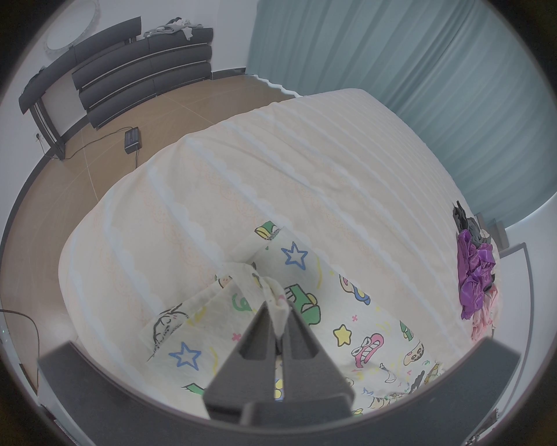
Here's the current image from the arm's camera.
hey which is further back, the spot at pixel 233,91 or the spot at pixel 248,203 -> the spot at pixel 233,91
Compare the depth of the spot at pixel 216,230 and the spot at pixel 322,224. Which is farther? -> the spot at pixel 322,224
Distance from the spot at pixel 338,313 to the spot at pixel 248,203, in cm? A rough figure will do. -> 16 cm
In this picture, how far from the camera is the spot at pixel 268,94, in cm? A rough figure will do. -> 116 cm
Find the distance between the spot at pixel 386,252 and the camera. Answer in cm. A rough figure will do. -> 20 cm
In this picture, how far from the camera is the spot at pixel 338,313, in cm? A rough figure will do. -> 13 cm
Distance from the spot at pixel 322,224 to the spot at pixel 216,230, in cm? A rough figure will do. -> 12 cm
